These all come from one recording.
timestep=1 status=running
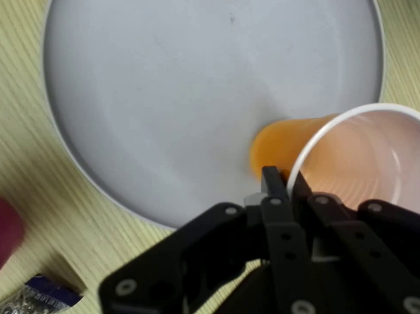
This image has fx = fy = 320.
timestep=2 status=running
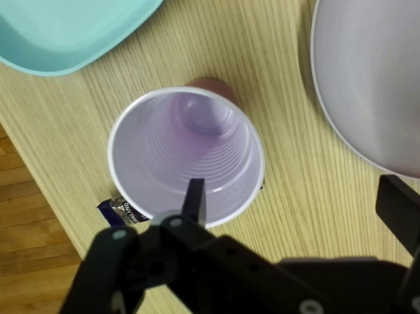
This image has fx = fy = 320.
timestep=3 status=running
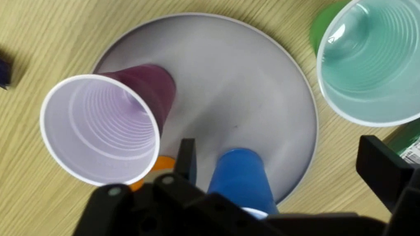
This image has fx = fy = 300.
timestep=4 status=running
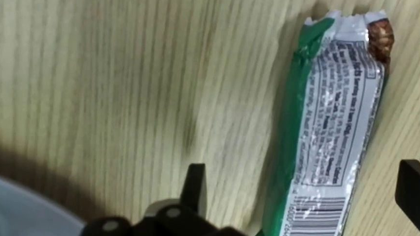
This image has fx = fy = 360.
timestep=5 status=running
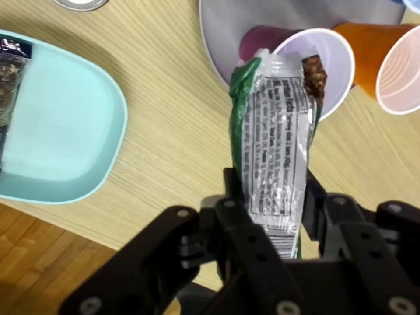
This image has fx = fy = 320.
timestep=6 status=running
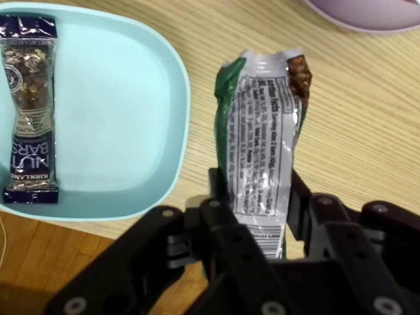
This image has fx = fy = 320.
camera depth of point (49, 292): 1334mm.
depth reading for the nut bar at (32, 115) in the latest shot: 258mm.
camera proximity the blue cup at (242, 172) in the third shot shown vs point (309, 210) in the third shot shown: The blue cup at (242, 172) in the third shot shown.
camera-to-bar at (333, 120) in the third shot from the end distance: 152mm.
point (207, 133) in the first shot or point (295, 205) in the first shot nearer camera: Point (295, 205) in the first shot.
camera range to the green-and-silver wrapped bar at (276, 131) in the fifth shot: 129mm.
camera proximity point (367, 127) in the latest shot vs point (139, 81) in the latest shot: Point (139, 81) in the latest shot.
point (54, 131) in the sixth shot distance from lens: 281mm.
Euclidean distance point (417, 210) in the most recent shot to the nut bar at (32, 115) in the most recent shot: 457mm.
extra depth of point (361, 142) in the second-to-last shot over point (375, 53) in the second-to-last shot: 170mm.
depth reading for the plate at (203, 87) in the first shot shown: 261mm.
